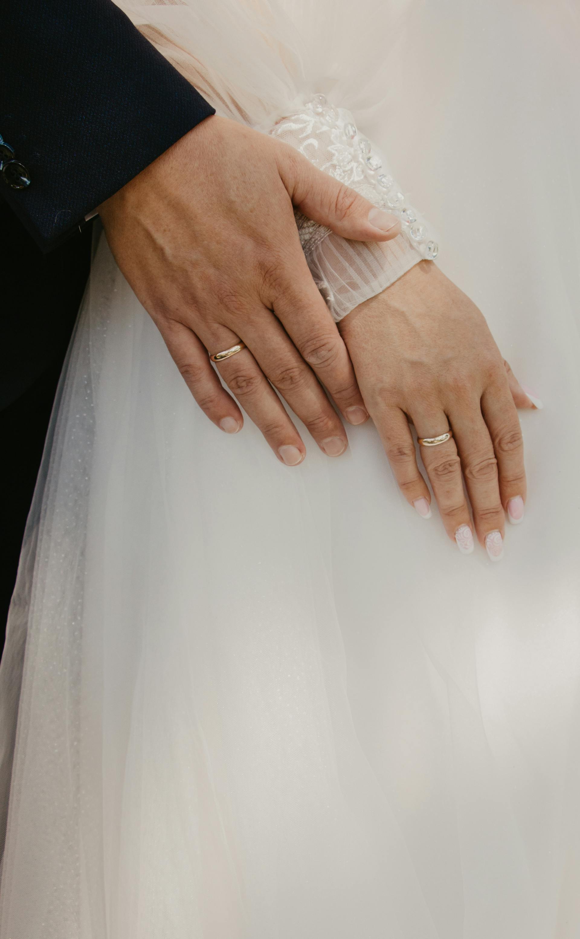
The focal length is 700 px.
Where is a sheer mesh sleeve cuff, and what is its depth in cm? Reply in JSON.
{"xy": [375, 185], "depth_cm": 36.6}
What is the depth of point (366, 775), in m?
0.322
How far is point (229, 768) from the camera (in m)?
0.322
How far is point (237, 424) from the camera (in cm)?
37.3
